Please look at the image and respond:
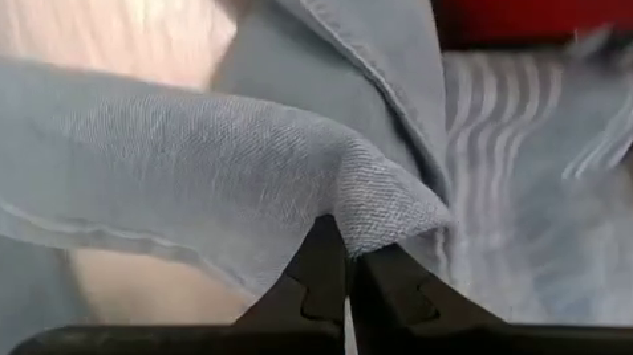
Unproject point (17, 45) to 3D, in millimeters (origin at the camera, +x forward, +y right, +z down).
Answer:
(270, -196, -87)

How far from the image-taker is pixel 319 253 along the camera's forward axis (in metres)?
0.082

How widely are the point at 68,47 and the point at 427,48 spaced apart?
236 millimetres

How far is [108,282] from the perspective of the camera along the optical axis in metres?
0.307

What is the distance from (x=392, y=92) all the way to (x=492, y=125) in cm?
8.8

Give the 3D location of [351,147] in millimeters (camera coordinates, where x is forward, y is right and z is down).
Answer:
(121, 9, -8)

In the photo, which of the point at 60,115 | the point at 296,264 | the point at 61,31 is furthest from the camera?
the point at 61,31

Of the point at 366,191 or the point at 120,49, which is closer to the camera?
the point at 366,191

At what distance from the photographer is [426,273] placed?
0.249 ft

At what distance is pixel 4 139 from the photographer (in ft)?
0.626

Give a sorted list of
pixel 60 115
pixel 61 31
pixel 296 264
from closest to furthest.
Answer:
pixel 296 264 → pixel 60 115 → pixel 61 31

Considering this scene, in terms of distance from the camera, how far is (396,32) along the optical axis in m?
0.255

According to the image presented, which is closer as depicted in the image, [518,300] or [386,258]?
[386,258]

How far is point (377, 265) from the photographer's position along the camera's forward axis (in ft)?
0.258

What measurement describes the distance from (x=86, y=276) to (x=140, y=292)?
1.52 inches

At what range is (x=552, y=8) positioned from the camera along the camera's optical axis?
262 millimetres

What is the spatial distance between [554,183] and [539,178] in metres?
0.018

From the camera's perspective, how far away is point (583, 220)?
13.59 inches

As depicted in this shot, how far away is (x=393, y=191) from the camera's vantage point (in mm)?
106

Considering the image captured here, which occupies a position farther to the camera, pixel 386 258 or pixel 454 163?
pixel 454 163

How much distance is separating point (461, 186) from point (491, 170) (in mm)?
30

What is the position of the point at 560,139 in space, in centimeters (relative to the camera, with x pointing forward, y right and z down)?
(32.5, 18.2, -2.8)

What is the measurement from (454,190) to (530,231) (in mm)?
82
